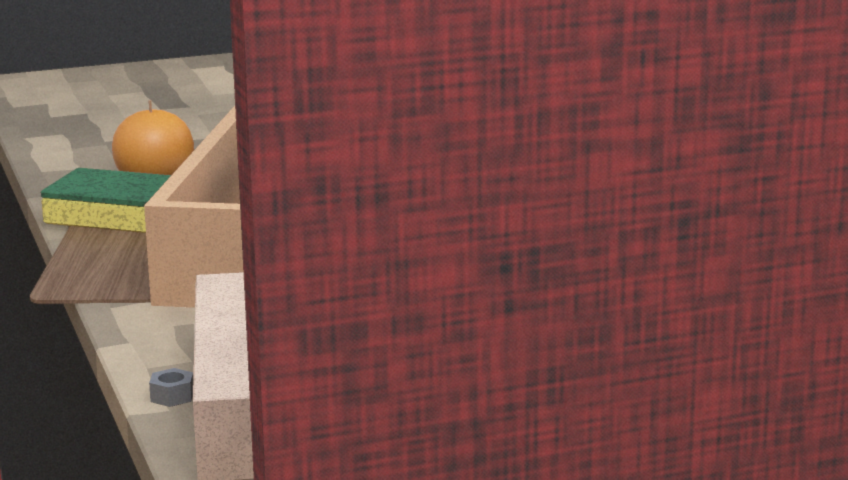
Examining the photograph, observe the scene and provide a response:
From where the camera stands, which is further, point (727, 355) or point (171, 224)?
point (171, 224)

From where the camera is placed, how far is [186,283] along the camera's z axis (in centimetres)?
126.1

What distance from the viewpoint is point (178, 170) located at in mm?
1322

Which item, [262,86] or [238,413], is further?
[238,413]

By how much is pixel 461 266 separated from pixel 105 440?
144.6 cm

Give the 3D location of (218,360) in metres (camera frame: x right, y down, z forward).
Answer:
(-0.121, 0.071, 1.050)

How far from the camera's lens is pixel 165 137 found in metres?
1.484

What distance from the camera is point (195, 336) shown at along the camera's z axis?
42.72 inches

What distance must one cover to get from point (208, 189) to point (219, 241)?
0.130m

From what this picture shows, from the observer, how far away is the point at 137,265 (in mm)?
1340

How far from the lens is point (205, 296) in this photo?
1.146 metres

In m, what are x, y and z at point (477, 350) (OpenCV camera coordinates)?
(0.021, 0.044, 0.706)

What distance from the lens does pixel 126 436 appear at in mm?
1113

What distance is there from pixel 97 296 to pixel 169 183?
9.6 centimetres

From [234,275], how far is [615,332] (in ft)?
1.639

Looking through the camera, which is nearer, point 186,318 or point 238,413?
point 238,413

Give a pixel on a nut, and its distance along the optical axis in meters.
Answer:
[171, 387], 1.109 meters

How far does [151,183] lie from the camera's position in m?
1.437
